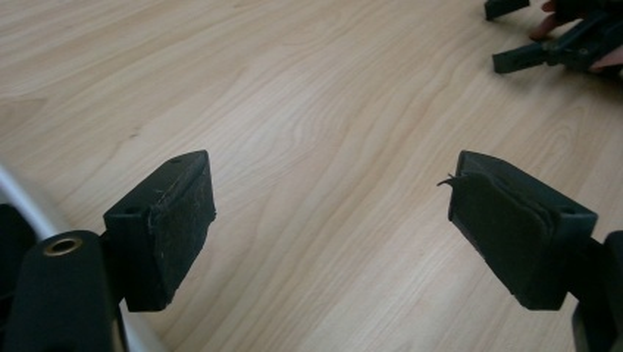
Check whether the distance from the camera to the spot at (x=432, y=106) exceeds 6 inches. Yes.
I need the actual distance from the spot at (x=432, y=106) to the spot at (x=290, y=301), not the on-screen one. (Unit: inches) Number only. 8.1
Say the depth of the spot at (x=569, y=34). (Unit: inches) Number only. 10.8
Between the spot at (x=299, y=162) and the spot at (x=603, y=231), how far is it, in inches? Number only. 10.1
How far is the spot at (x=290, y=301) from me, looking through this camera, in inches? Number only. 7.8
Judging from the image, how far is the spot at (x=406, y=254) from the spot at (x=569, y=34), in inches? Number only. 9.6
